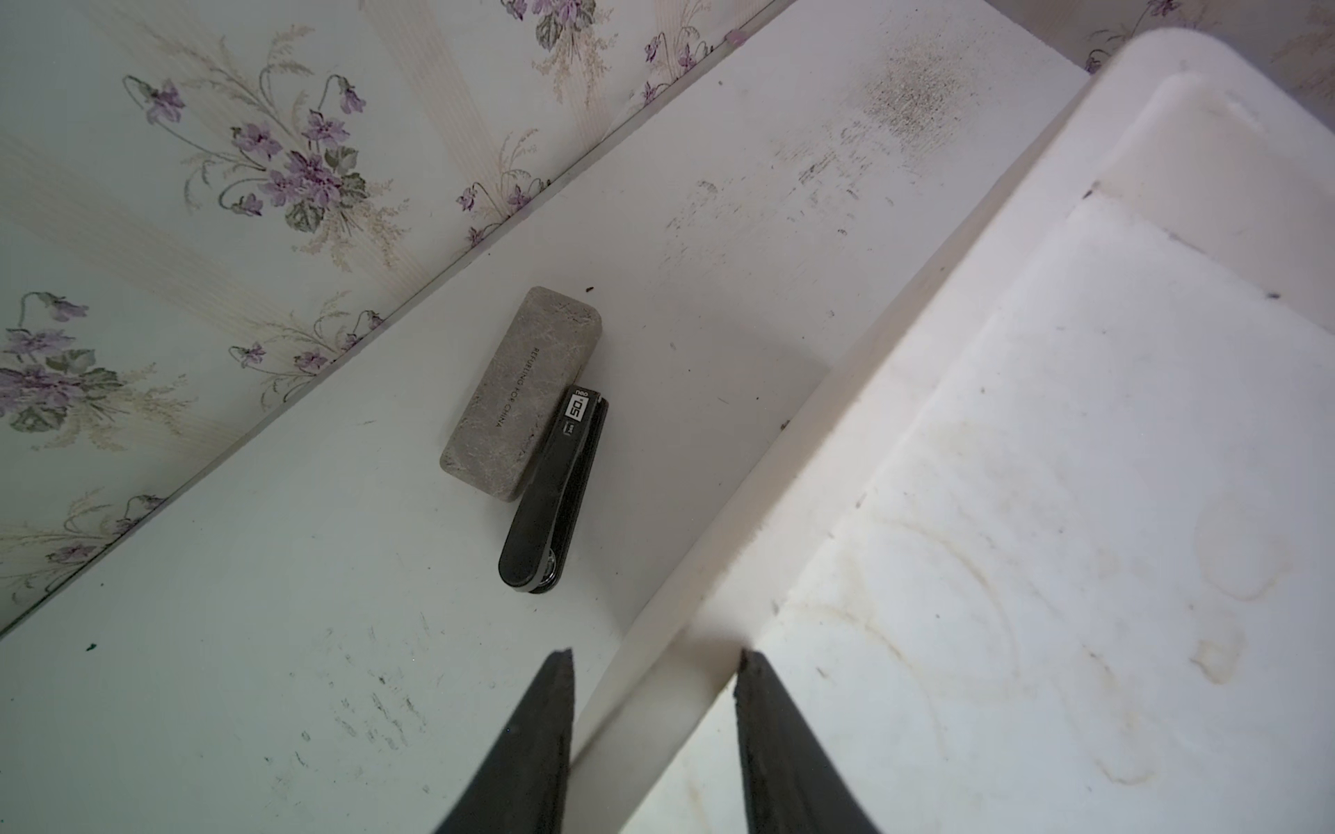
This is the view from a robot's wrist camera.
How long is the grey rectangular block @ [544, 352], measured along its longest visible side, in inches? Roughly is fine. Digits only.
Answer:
6
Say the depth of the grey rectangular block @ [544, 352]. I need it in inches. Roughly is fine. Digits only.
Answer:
15
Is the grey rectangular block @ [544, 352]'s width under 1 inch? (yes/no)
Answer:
no
